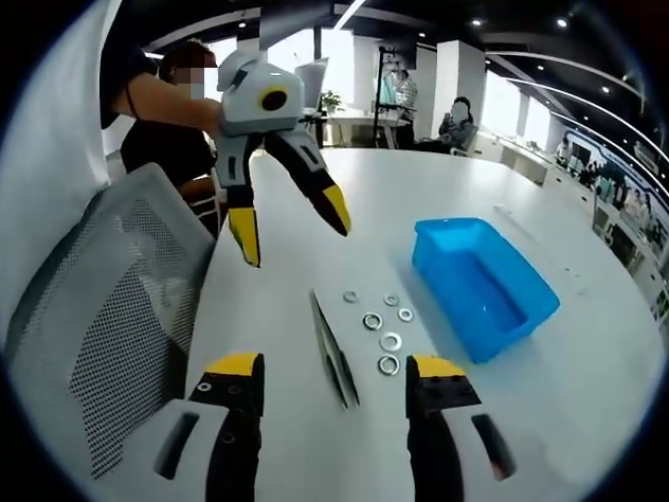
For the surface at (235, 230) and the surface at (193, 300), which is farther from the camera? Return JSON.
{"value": "surface at (193, 300)"}
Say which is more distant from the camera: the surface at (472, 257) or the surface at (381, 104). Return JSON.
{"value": "surface at (381, 104)"}
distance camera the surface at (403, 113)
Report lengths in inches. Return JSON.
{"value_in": 81.8}
